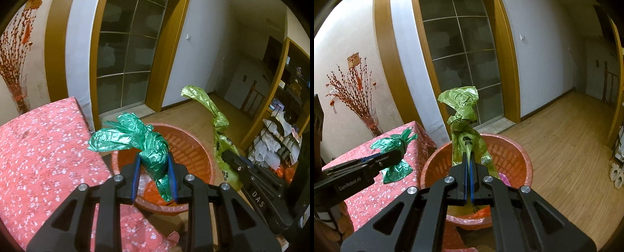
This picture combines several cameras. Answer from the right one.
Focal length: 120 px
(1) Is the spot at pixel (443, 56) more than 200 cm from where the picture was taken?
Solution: no
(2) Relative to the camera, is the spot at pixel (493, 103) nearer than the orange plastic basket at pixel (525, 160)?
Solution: no
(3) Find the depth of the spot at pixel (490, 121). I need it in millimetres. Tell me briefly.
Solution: The spot at pixel (490, 121) sits 1810 mm from the camera.
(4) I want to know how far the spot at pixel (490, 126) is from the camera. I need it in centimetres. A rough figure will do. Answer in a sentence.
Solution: Looking through the camera, the spot at pixel (490, 126) is about 177 cm away.
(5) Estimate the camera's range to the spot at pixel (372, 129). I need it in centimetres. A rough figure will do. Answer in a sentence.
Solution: The range from the camera to the spot at pixel (372, 129) is 59 cm.
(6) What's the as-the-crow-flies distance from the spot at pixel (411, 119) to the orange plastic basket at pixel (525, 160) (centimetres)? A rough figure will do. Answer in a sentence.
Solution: The distance of the spot at pixel (411, 119) from the orange plastic basket at pixel (525, 160) is about 100 cm.
